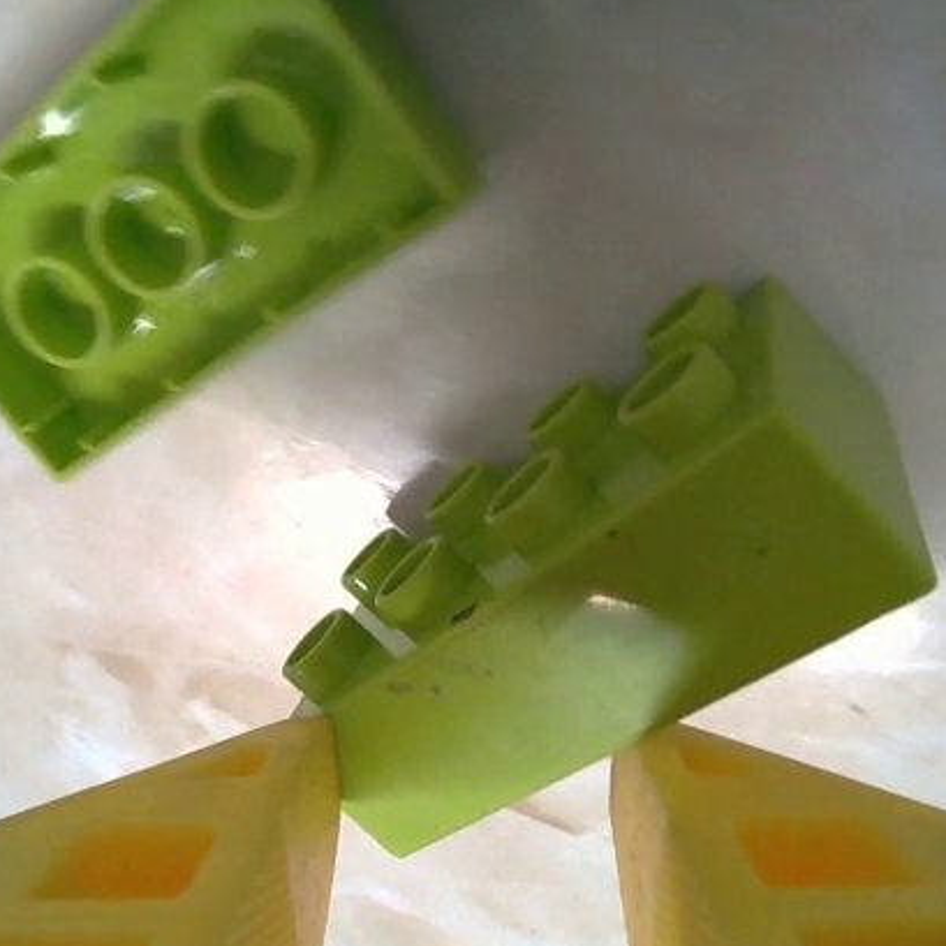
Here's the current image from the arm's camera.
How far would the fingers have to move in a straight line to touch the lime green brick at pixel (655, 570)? Around 3.1 centimeters.
